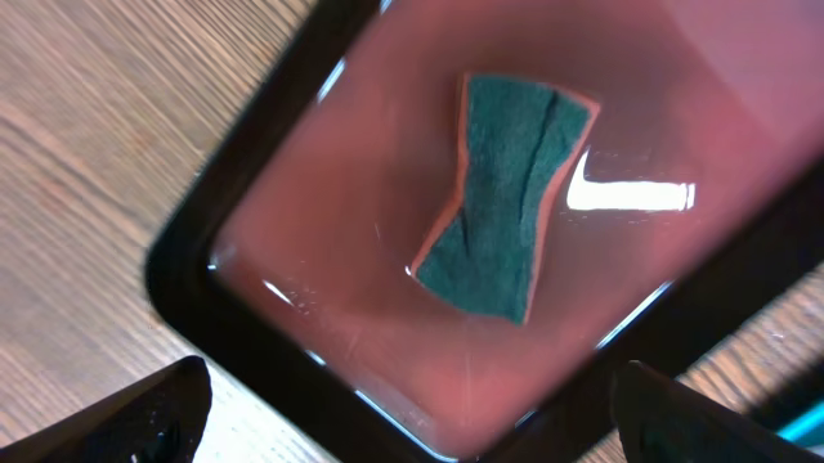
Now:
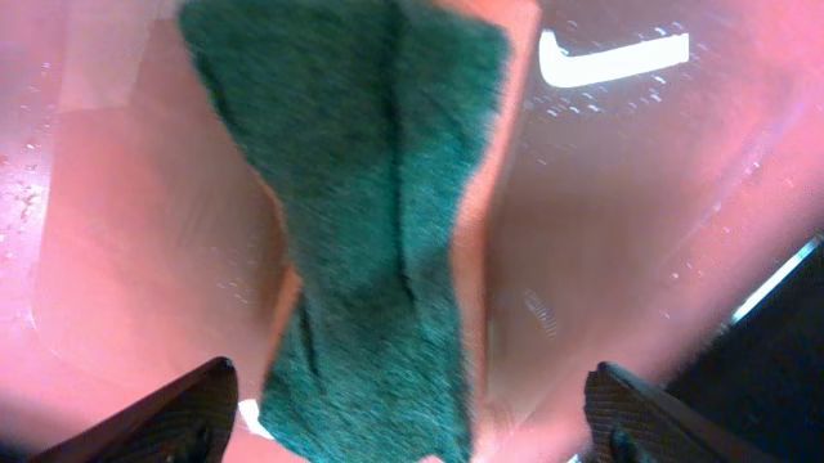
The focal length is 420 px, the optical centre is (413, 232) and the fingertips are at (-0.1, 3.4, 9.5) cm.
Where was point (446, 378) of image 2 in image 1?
[524, 264]
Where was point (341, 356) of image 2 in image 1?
[488, 227]
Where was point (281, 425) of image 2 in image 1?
[430, 272]
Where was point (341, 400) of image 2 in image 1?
[478, 256]
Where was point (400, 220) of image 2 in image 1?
[529, 174]
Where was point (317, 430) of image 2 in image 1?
[457, 276]
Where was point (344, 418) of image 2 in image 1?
[476, 267]
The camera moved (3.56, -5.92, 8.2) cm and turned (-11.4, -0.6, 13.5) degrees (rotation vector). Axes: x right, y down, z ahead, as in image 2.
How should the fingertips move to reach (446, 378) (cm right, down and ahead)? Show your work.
Same point in image 1: (524, 264)
Lens distortion: small
With the camera's turn undone = (524, 264) rotated by (11.4, 0.6, -13.5) degrees = (524, 153)
Shift in y = 153 - 378 = -225 px
Pixels from centre = 153 - 232 = -79 px
Depth = (focal length * move down - pixels from centre * move ahead) / shift = (420 * (-5.92) - (-79) * 8.2) / (-225) = (-2486.4 - (-647.8)) / (-225) = -1838.6 / (-225) = 8.2 cm
Right of the camera = (x - centre x) * depth / focal length = (446 - 413) * 8.2 / 420 = 0.6 cm
Down from the camera = (y - centre y) * depth / focal length = (378 - 232) * 8.2 / 420 = 2.9 cm
From the fingertips = (right, down, depth) - fingertips = (0.6, 2.9, 8.2) - (-0.1, 3.4, 9.5) = (0.7, -0.5, -1.3) cm
Would closing now pinch that exact spot? maybe
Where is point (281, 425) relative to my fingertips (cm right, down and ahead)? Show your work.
Same point in image 1: (430, 272)
Lens distortion: small
With the camera's turn undone = (430, 272) rotated by (11.4, 0.6, -13.5) degrees = (433, 183)
Shift in y = 183 - 425 = -242 px
Pixels from centre = 183 - 232 = -49 px
Depth = (focal length * move down - pixels from centre * move ahead) / shift = (420 * (-5.92) - (-49) * 8.2) / (-242) = (-2486.4 - (-401.8)) / (-242) = -2084.6 / (-242) = 8.6 cm
Right of the camera = (x - centre x) * depth / focal length = (281 - 413) * 8.6 / 420 = -2.7 cm
Down from the camera = (y - centre y) * depth / focal length = (425 - 232) * 8.6 / 420 = 4.0 cm
From the fingertips = (right, down, depth) - fingertips = (-2.7, 4.0, 8.6) - (-0.1, 3.4, 9.5) = (-2.6, 0.6, -0.9) cm
Would closing now pinch that exact spot? maybe
